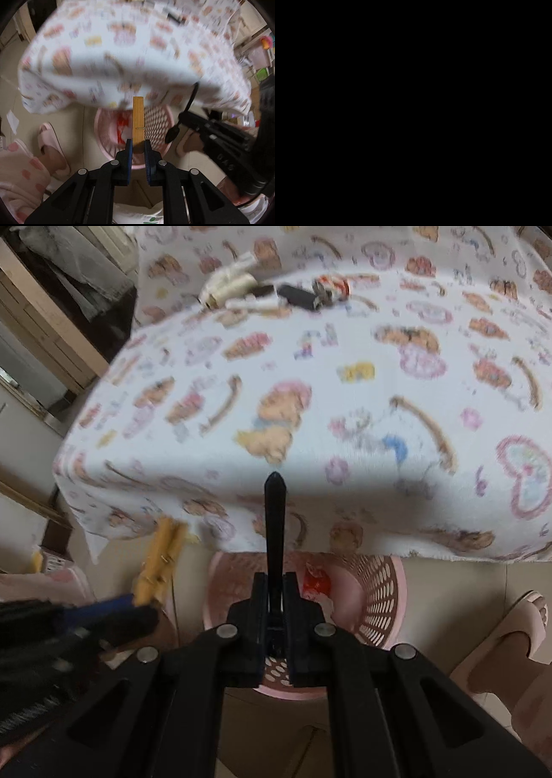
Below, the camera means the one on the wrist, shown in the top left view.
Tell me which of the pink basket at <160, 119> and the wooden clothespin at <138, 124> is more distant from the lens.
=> the pink basket
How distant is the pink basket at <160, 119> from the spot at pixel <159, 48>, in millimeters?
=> 297 millimeters
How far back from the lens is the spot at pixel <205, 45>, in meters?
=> 0.151 meters
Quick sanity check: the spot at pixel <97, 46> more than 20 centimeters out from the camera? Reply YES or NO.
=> NO
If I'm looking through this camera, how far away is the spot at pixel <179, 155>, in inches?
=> 20.9 inches
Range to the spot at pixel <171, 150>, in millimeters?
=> 539 millimeters
